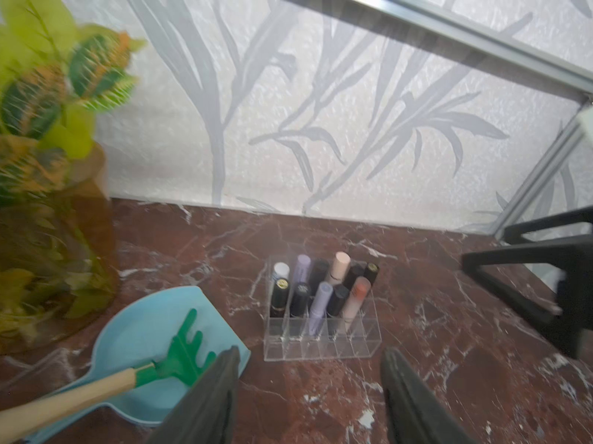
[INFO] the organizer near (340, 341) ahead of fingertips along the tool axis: 17.2 centimeters.
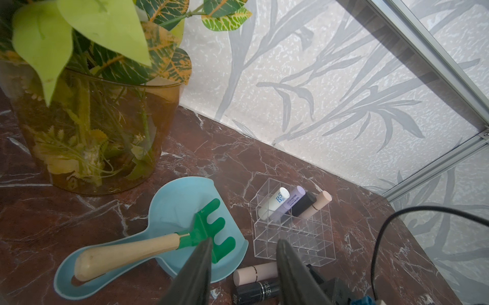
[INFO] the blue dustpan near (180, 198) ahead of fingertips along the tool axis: 14.9 centimeters.
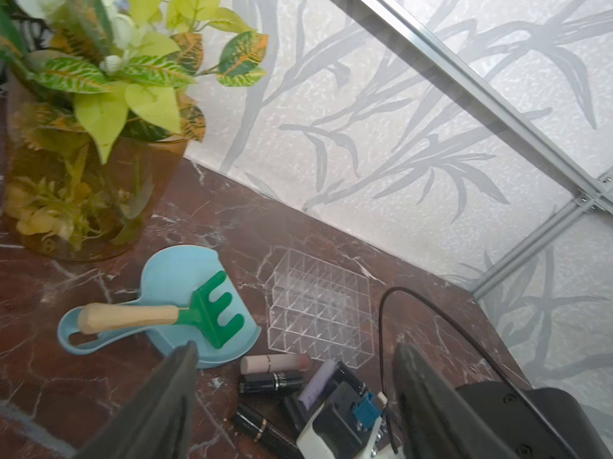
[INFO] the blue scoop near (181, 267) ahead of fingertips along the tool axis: 24.3 centimeters.
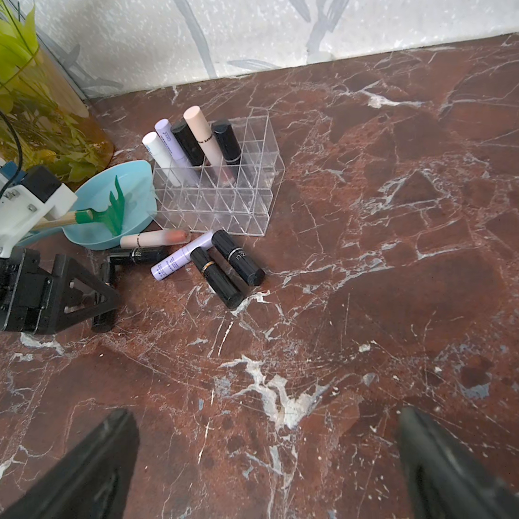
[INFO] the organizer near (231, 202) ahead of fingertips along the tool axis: 29.0 centimeters.
